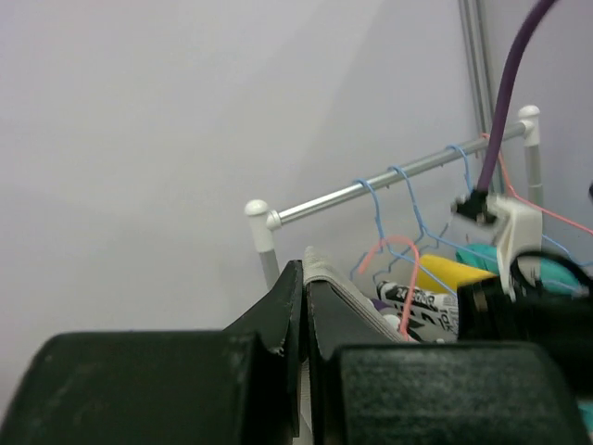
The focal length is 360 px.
Query: Find the depth of the point at (566,169).
A: 173.9 centimeters
B: 68.1 centimeters
C: 108.9 centimeters
D: 42.7 centimeters
Result: B: 68.1 centimeters
Query: Say whether the point at (386,80) is located less than 33 centimeters from the camera that shot this.
A: No
B: Yes
Result: A: No
Query: Depth reading at the point at (206,209)?
A: 60.7 centimeters
B: 87.5 centimeters
C: 42.1 centimeters
D: 29.2 centimeters
Result: A: 60.7 centimeters
Query: Could you work out the distance between the point at (274,51) and the point at (417,254)?
A: 26.1 centimeters
B: 88.3 centimeters
C: 48.0 centimeters
Result: C: 48.0 centimeters
Query: Report the depth value at the point at (274,51).
A: 9.0 centimeters
B: 16.9 centimeters
C: 31.7 centimeters
D: 59.3 centimeters
Result: D: 59.3 centimeters
Query: Which of the point at (417,254) or the point at (255,221) is the shorter distance from the camera?
A: the point at (255,221)
B: the point at (417,254)
Result: A: the point at (255,221)
Query: how far away is the point at (321,276) from the camera in this shot
A: 6.3 centimeters
B: 23.7 centimeters
C: 12.2 centimeters
Result: C: 12.2 centimeters
Query: What distance separates the point at (386,80) from the point at (566,169)?
A: 19.7 centimeters
B: 38.2 centimeters
Result: B: 38.2 centimeters
